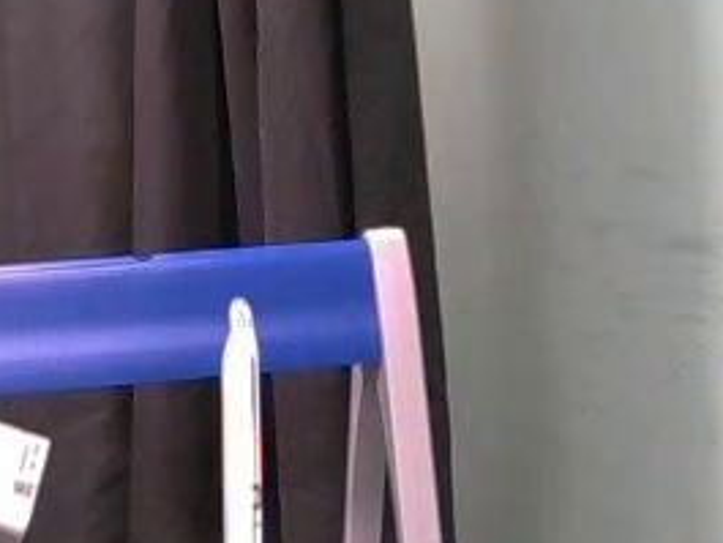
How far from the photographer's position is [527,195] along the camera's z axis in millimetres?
1264

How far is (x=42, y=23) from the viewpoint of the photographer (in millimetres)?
1167

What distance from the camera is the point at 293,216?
0.957 meters

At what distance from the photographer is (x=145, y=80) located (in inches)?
42.73

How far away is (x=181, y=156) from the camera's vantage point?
1090 millimetres

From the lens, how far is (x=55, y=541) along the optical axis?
1.175m

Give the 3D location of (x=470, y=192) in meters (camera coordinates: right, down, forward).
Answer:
(0.130, -0.099, 1.382)

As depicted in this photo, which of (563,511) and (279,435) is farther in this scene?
(563,511)

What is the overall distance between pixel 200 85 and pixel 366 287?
541 mm

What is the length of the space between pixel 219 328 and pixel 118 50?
643 millimetres

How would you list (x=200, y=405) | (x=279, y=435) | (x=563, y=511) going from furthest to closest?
(x=563, y=511) → (x=200, y=405) → (x=279, y=435)

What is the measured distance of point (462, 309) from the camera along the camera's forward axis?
1441 millimetres

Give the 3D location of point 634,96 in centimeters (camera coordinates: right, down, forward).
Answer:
(25.3, -16.7, 107.2)

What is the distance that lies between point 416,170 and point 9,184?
0.501m

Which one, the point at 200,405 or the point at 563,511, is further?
the point at 563,511

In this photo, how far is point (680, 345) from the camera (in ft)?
3.472

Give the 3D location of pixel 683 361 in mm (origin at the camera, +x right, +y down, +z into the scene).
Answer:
(291, 82, 1057)

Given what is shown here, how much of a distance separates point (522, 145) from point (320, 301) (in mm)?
705

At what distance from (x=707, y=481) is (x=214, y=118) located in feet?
1.905

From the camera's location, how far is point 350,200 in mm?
962

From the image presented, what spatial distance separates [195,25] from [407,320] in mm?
574

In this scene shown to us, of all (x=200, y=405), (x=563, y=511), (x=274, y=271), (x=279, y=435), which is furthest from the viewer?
(x=563, y=511)
